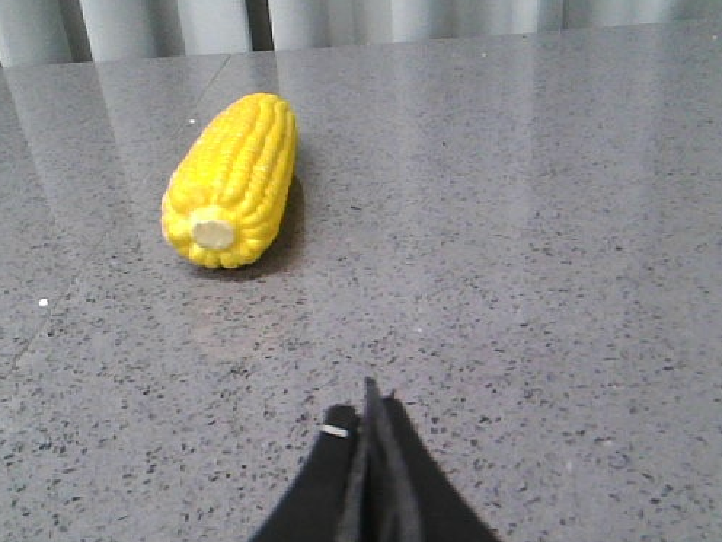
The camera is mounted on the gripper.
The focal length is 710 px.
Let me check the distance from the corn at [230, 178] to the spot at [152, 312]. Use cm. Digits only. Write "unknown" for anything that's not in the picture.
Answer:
6.3
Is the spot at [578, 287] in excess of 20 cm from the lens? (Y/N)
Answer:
Y
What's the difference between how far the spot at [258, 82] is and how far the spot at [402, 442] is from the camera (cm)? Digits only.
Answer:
48.5
